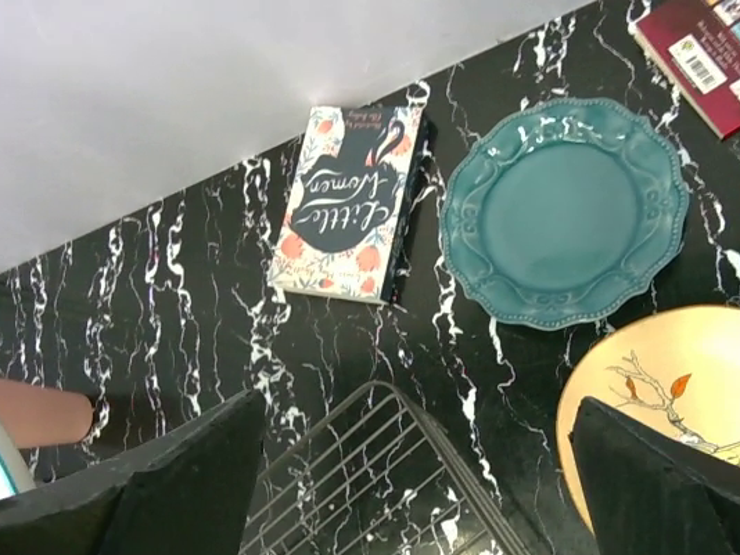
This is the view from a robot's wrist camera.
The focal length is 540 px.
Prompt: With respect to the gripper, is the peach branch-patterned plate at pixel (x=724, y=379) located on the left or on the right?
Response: Right

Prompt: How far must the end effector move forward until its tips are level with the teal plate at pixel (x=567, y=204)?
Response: 312 millimeters

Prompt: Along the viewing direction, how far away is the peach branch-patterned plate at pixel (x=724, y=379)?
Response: 395 millimeters

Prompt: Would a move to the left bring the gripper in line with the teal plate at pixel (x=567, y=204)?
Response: No

